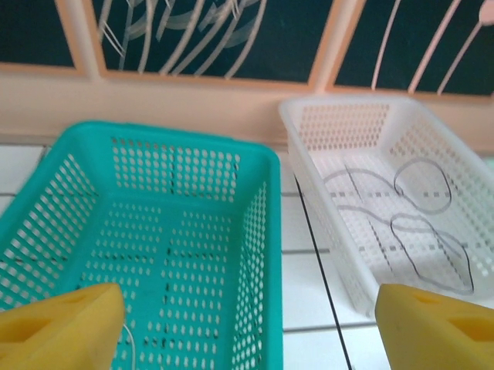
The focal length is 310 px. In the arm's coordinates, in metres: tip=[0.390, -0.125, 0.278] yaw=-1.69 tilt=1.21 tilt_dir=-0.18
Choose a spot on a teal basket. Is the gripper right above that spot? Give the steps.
Teal basket: pixel (165, 213)
Going straight down, the gripper lands: below the image
Offset right in the image ≈ -0.074 m
Offset up in the image ≈ 0.221 m
Image right, in the arm's axes = (cos(yaw), sin(yaw)) = (cos(-1.69), sin(-1.69)) = (-0.119, -0.993)
Image up, in the arm's axes = (-sin(yaw), cos(yaw)) = (0.993, -0.119)
Move = offset right × image right + offset up × image up = -0.074 × (-0.119, -0.993) + 0.221 × (0.993, -0.119) = (0.228, 0.047) m
New position = tip + move = (0.390, -0.125) + (0.228, 0.047) = (0.618, -0.078) m
Length of the move = √(0.228² + 0.047²) = 0.233 m
Lined up (within 0.02 m)? 0.233 ≥ 0.02, so no
